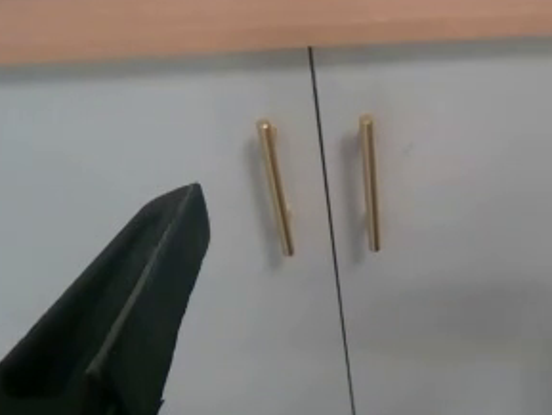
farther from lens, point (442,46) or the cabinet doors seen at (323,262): the cabinet doors seen at (323,262)
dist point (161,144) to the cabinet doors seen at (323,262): 0.20 m
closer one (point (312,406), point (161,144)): point (161,144)
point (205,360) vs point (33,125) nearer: point (33,125)
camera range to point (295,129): 0.51 m
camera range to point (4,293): 0.67 m
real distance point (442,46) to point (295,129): 0.13 m
